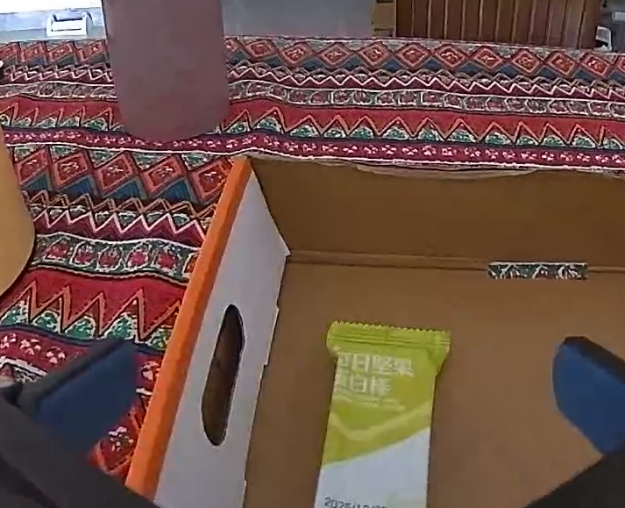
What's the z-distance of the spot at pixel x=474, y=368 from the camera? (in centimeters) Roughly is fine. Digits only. 31
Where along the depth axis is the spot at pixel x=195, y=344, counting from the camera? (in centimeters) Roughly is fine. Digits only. 24
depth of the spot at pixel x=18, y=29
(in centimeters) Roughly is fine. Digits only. 269
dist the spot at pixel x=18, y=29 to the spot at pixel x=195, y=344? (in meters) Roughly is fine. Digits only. 2.97
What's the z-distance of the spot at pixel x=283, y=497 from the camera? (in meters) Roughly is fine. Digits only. 0.26
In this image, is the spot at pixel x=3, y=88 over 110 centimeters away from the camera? Nope.
